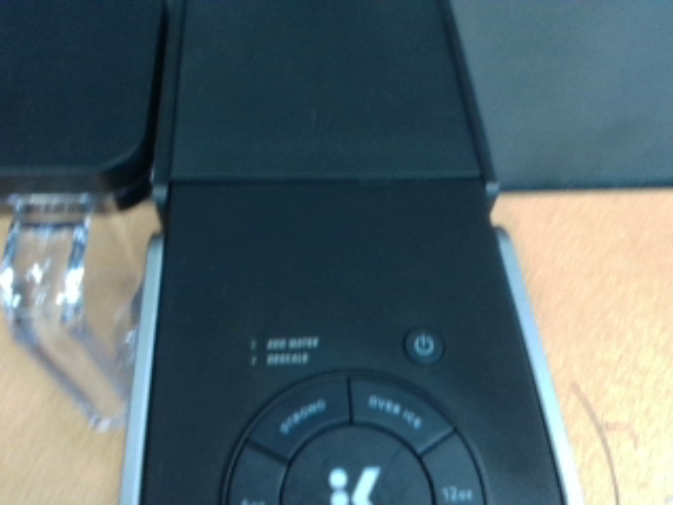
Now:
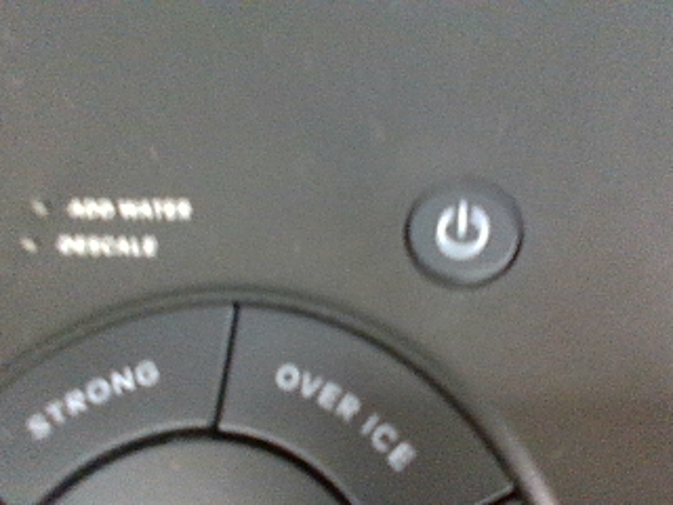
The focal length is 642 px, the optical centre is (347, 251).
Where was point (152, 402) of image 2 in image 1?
[326, 414]
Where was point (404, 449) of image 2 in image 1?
[418, 420]
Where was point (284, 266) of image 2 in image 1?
[361, 361]
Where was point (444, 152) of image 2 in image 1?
[412, 315]
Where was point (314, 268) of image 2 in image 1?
[373, 361]
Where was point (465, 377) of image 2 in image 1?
[433, 396]
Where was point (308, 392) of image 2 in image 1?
[381, 404]
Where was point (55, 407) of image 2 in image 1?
[289, 419]
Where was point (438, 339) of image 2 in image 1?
[422, 384]
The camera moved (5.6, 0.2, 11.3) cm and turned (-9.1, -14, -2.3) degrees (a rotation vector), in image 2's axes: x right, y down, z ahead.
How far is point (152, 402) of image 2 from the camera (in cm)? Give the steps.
In image 1: (326, 414)
Lens distortion: small
Corrected for the turn = (326, 414) rotated by (9.1, 14, 2.3) degrees = (479, 313)
Disparity in x = 479 - 152 = 327 px
Pixels from centre = 479 - 347 = 132 px
Depth = (focal length × move right - pixels from centre × move ahead) / disparity = (642 × 5.6 - 132 × 11.3) / 327 = (3595.2 - 1491.6) / 327 = 2103.6 / 327 = 6.4 cm
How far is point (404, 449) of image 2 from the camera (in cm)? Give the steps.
In image 1: (418, 420)
Lens distortion: small
Corrected for the turn = (418, 420) rotated by (9.1, 14, 2.3) degrees = (575, 327)
Disparity in x = 575 - 404 = 171 px
Pixels from centre = 575 - 347 = 228 px
Depth = (focal length × move right - pixels from centre × move ahead) / disparity = (642 × 5.6 - 228 × 11.3) / 171 = (3595.2 - 2576.4) / 171 = 1018.8 / 171 = 6.0 cm
